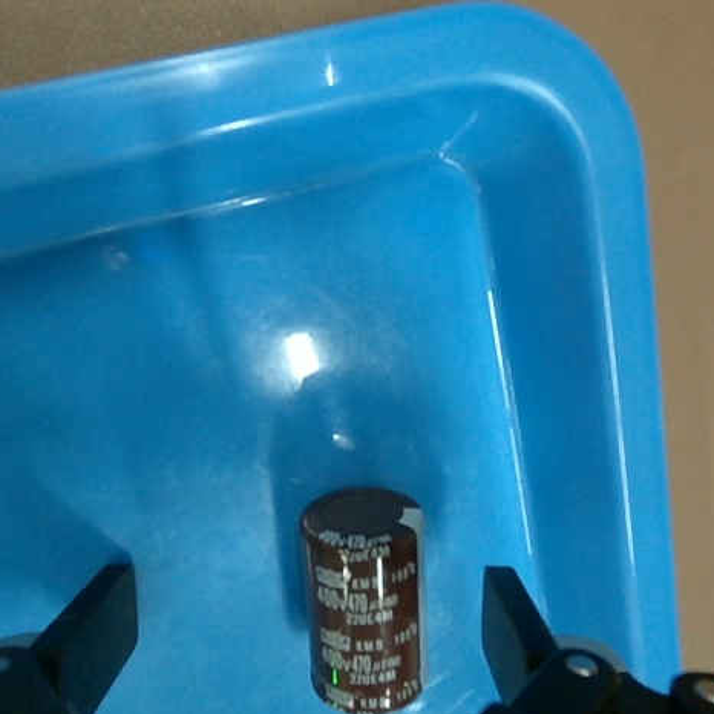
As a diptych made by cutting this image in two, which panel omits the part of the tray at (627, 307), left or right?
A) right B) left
B
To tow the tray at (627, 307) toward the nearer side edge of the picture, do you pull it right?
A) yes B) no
A
